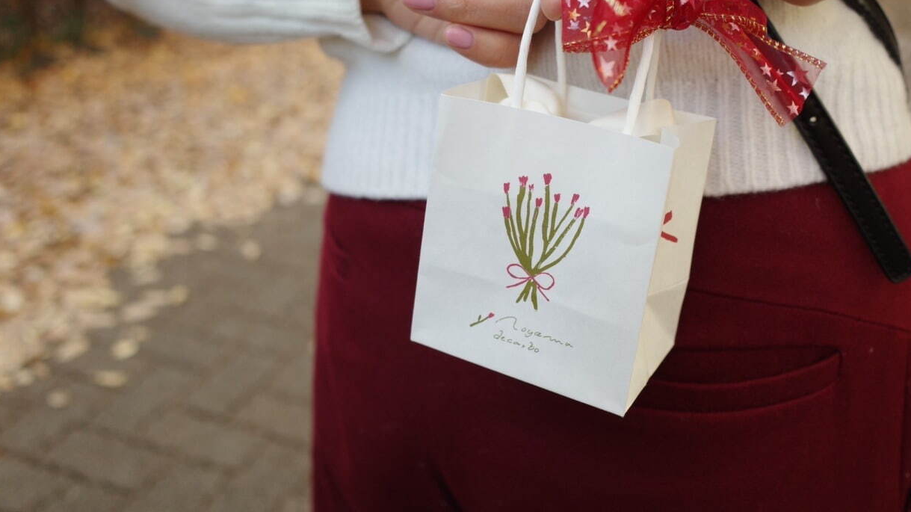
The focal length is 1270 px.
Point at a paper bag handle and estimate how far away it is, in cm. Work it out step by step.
Pixel: (561, 64)
Edge pixels: (527, 22), (653, 89)
Size in pixels = √((653 - 527)² + (89 - 22)²) = 143 px
Actual size ≈ 4.9 cm
Distance = focal length · actual size / size in pixels = 1270 · 4.9 / 143 = 43.5 cm
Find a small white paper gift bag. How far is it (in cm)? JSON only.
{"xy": [560, 229], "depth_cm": 42.6}
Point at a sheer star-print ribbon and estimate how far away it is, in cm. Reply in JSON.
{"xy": [675, 4], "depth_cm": 43.2}
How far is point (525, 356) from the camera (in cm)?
44.0
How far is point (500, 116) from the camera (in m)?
0.430
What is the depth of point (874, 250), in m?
0.498
